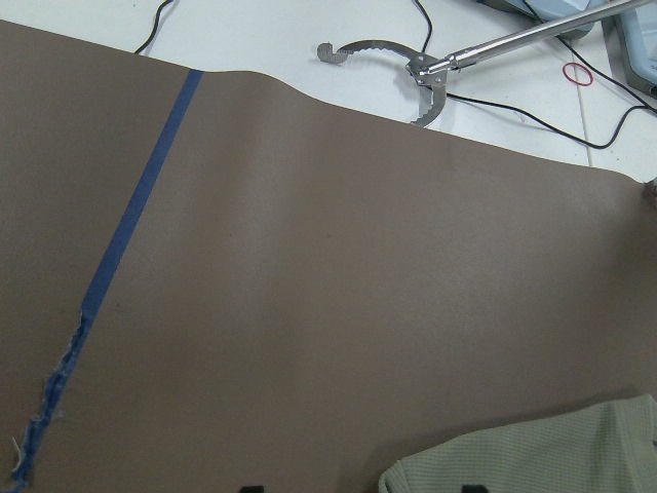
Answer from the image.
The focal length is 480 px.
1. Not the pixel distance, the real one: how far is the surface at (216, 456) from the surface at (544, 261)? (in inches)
9.6
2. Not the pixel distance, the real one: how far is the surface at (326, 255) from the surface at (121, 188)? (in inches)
5.3
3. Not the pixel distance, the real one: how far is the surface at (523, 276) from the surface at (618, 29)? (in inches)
21.9
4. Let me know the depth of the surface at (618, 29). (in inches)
26.5
